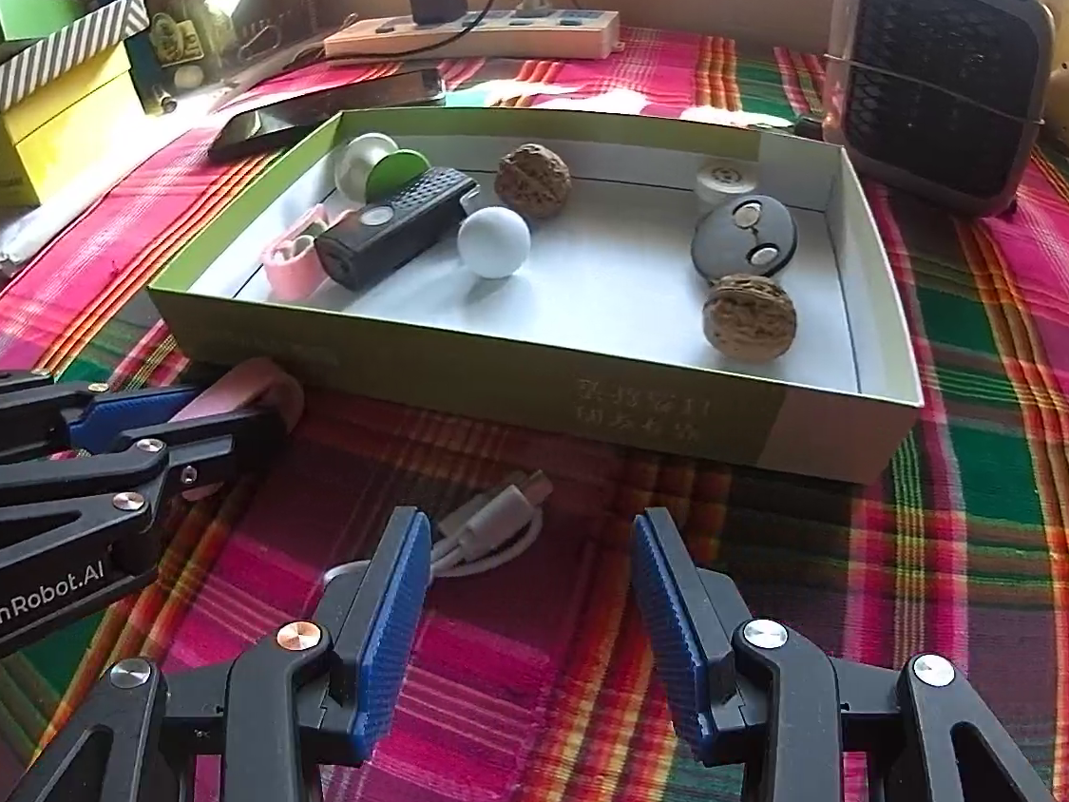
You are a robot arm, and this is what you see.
If the goal is to get the walnut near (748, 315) nearer the photo's vertical midline, should I tap its right or left side? Answer: right
If the arm must stay on the far side of the walnut from the dark phone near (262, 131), which side of the walnut should it be on, left or right? Answer: right
Sorting detections by x ascending, would the dark phone come after or before an object sitting exactly at the image centre? Answer: before
If something moved straight from the lens to each object at the same pace, which trip, to the dark phone or the white ball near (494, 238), would be slower? Answer: the dark phone
